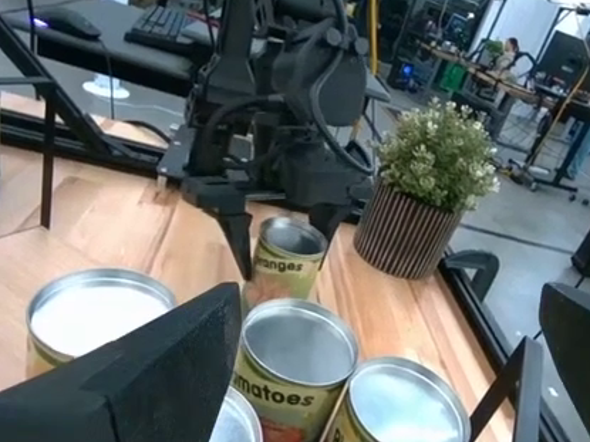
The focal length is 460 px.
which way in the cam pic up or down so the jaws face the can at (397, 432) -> down
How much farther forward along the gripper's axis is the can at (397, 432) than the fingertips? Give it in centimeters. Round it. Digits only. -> 8
